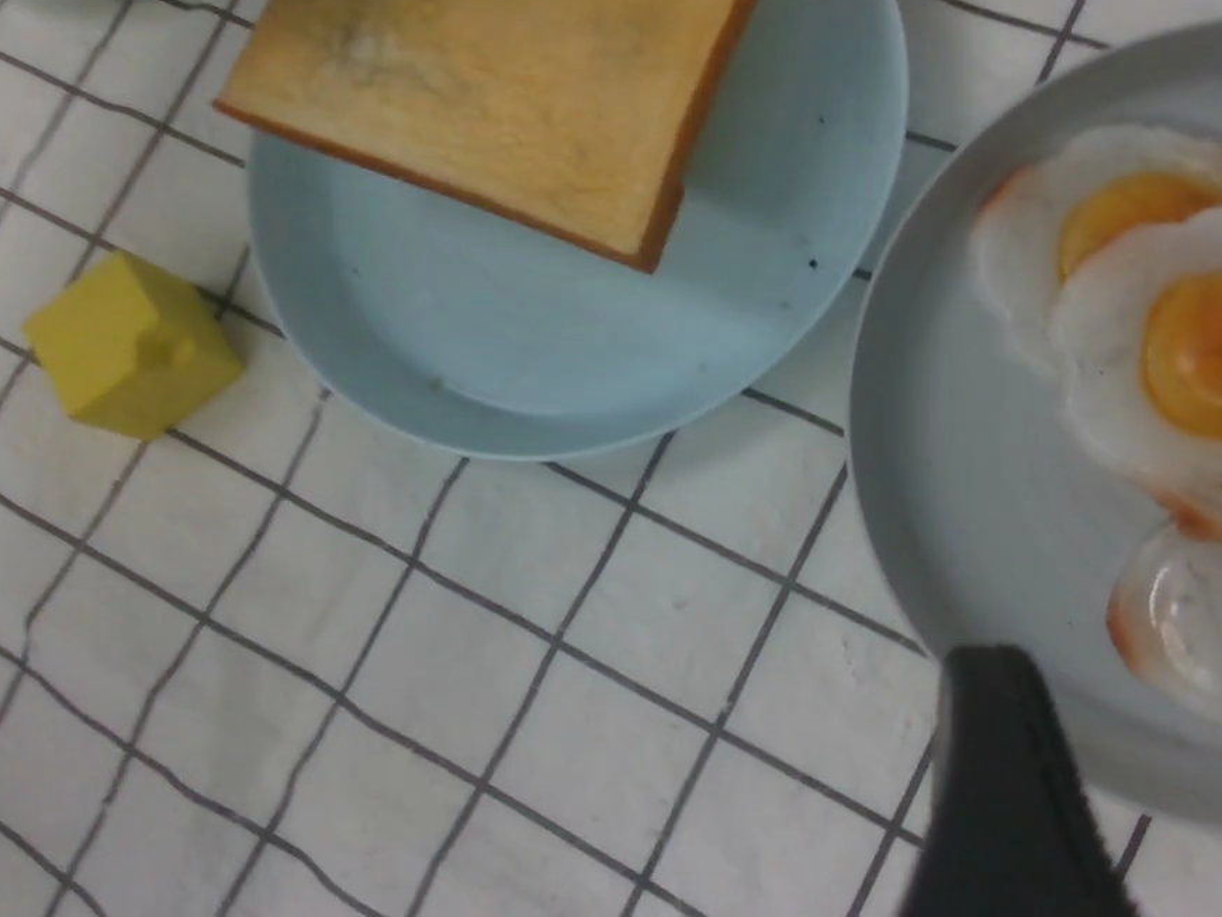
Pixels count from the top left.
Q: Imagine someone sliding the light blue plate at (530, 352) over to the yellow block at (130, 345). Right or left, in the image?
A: Left.
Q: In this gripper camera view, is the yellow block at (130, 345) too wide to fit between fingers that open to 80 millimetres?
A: No.
